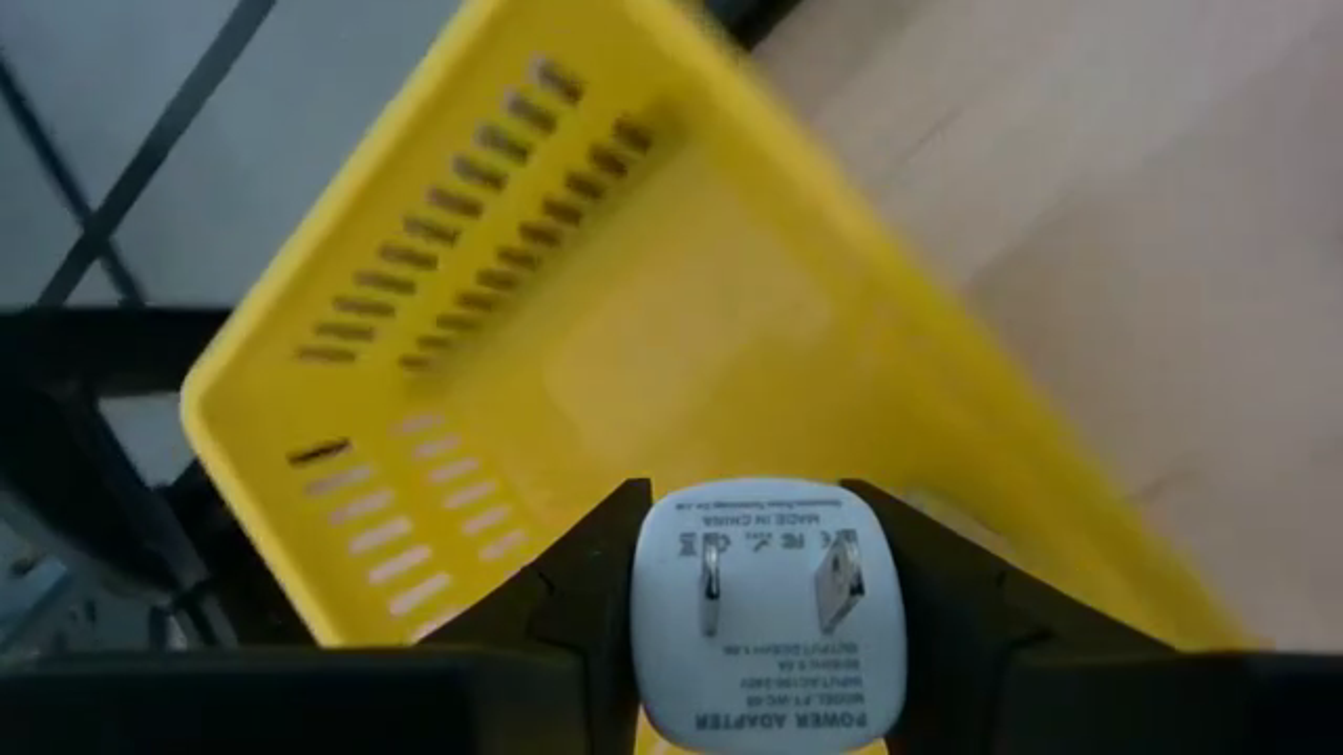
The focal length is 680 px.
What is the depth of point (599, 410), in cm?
14.9
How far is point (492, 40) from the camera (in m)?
0.09
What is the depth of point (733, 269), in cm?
13.4
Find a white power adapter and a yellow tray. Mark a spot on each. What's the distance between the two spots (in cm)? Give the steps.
White power adapter: pixel (766, 609), depth ≈ 7.5 cm
Yellow tray: pixel (590, 294), depth ≈ 14.6 cm
Gap across the image ≈ 5.3 cm
Depth gap = 14.6 - 7.5 = 7.1 cm
Distance = √(gap across the image² + depth gap²) = √(5.3² + 7.1²) = 8.9 cm
